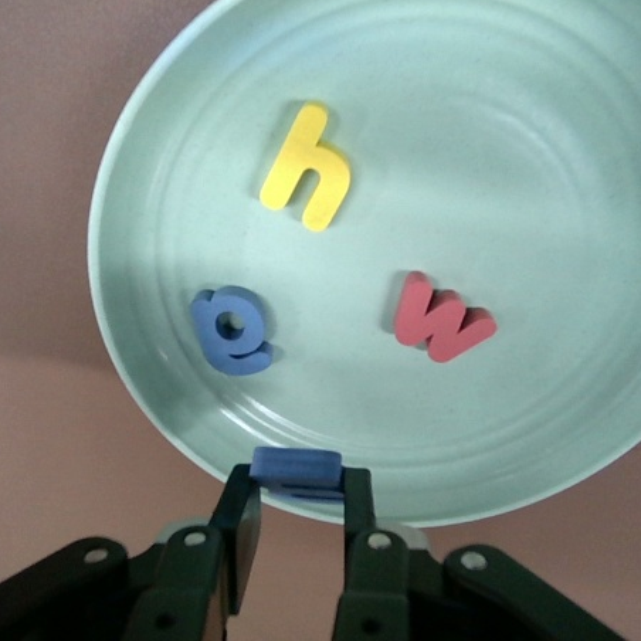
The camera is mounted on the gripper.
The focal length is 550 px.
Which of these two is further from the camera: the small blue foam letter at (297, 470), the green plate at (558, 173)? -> the green plate
